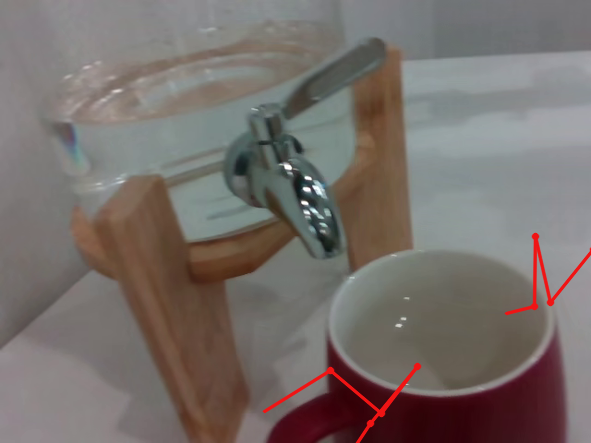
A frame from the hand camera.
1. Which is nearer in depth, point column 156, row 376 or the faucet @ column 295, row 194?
faucet @ column 295, row 194
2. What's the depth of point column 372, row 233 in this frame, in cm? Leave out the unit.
35
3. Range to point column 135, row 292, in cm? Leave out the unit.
21
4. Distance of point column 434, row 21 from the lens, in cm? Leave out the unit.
99
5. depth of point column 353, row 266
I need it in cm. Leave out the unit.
36
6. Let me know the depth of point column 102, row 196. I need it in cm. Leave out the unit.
25
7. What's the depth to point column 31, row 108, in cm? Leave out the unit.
37
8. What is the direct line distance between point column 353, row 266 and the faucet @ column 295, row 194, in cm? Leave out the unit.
17
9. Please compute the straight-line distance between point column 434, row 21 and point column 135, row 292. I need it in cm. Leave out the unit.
92
